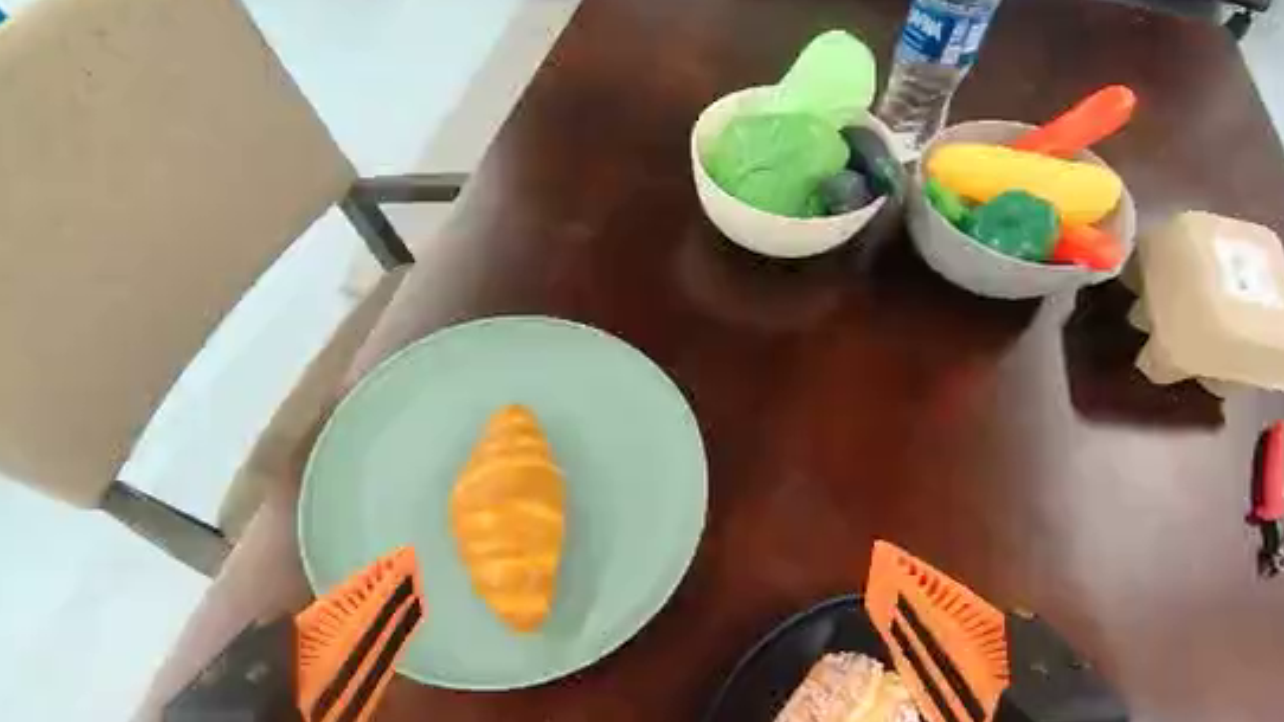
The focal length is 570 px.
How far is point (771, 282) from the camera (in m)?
0.48
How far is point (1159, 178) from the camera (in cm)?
55.2
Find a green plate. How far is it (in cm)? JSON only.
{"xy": [638, 424], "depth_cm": 39.7}
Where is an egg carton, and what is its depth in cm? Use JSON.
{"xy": [1223, 301], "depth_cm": 39.0}
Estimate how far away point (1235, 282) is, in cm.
39.7
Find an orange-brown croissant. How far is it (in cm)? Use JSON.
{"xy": [505, 521], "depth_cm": 32.4}
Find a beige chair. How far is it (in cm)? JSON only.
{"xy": [76, 214], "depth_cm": 49.3}
